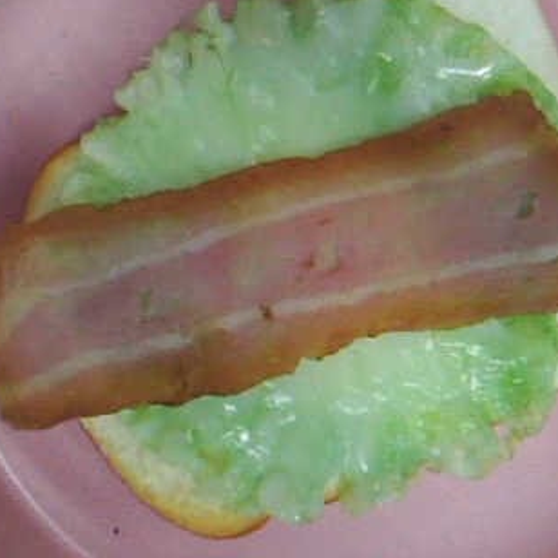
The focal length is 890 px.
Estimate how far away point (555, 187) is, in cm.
17.0
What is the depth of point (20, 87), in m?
0.21
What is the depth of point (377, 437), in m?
0.20
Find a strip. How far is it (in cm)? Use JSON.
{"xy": [171, 296], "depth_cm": 16.7}
